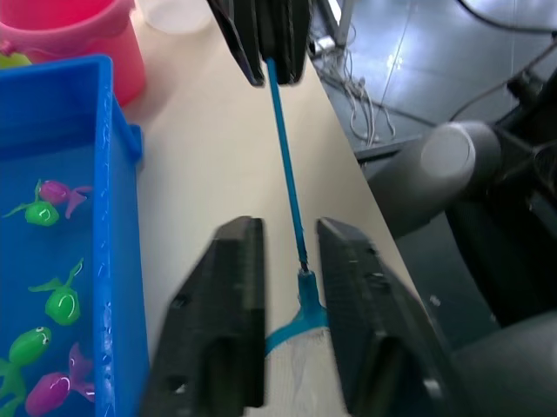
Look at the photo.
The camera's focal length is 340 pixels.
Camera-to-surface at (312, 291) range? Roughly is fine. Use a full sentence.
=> The z-distance from the camera to the surface at (312, 291) is 11 cm.
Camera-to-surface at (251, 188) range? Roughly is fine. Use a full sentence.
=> The z-distance from the camera to the surface at (251, 188) is 29 cm.
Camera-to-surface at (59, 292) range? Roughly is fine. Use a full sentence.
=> The z-distance from the camera to the surface at (59, 292) is 22 cm.
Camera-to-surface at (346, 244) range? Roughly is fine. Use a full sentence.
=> The z-distance from the camera to the surface at (346, 244) is 8 cm.
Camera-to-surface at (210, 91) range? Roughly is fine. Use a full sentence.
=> The z-distance from the camera to the surface at (210, 91) is 34 cm.
